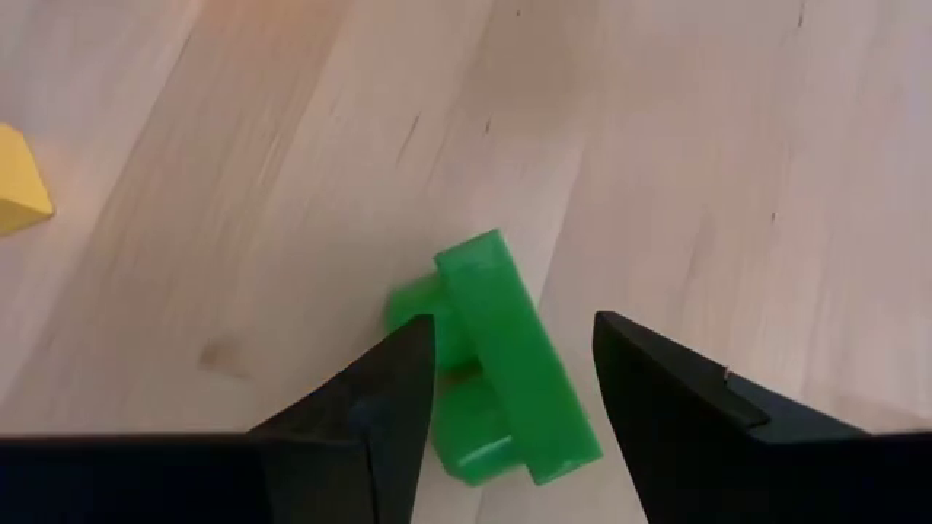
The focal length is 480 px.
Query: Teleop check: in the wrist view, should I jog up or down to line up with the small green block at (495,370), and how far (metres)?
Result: 0.010 metres down.
